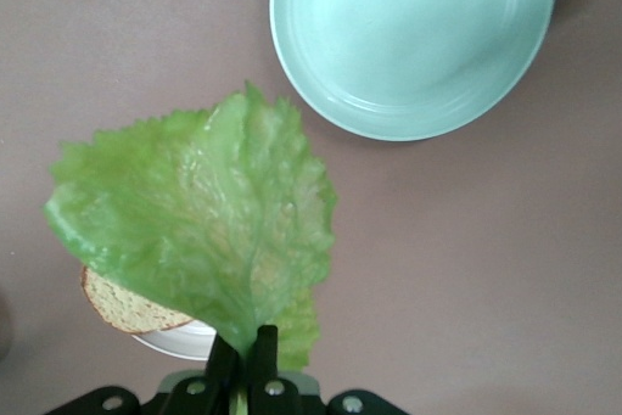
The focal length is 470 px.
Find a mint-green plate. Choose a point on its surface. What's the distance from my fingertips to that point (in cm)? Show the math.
Where the fingertips would meet: pixel (249, 353), depth: about 16.4 cm
Mint-green plate: pixel (412, 0), depth: about 35.2 cm
Ahead = object depth - fingertip depth = 35.2 - 16.4 = 18.8 cm
Right of the fingertips: about 10.9 cm
Down from the fingertips: about -19.6 cm
Total distance = sqrt(ahead^2 + right^2 + down^2) = sqrt(18.8^2 + 10.9^2 + (-19.6)^2) = 29.3 cm
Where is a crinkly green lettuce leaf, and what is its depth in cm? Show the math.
Pixel: (200, 209)
Edge pixels: (157, 302), (269, 104)
Size in the image = sqrt((269 - 157)^2 + (302 - 104)^2) = 227 px
Real size: about 7.5 cm
Distance = focal length * real size / size in the image = 470 * 7.5 / 227 = 15.5 cm
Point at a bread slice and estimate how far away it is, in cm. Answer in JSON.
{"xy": [122, 308], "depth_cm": 44.7}
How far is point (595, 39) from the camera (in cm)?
35.7
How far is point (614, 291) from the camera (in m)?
0.448
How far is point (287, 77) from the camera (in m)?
0.358
